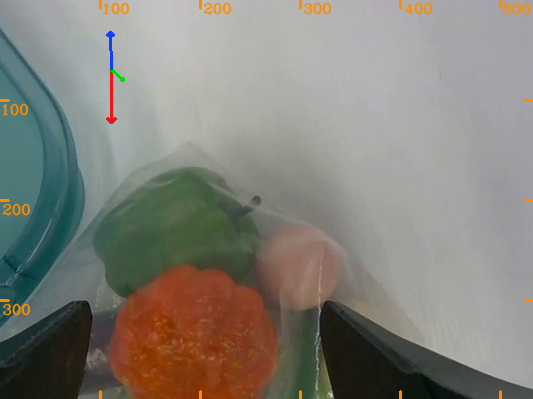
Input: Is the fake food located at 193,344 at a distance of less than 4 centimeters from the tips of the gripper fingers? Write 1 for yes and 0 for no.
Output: 0
